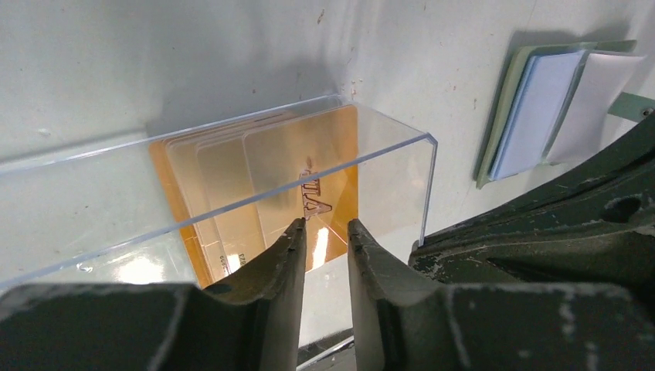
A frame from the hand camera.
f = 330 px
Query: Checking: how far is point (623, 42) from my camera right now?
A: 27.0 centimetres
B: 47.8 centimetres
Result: A: 27.0 centimetres
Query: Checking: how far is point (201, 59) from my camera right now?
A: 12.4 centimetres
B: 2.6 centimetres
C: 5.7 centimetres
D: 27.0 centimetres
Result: A: 12.4 centimetres
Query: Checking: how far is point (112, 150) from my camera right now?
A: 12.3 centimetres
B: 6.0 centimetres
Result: A: 12.3 centimetres
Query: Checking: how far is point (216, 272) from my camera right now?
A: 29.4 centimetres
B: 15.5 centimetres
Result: B: 15.5 centimetres
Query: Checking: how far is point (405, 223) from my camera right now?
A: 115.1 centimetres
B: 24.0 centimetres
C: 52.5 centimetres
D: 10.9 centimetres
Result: B: 24.0 centimetres
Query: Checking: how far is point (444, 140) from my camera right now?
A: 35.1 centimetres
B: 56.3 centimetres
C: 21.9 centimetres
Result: C: 21.9 centimetres
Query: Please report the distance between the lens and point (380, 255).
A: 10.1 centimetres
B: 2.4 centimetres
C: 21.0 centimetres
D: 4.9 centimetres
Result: A: 10.1 centimetres
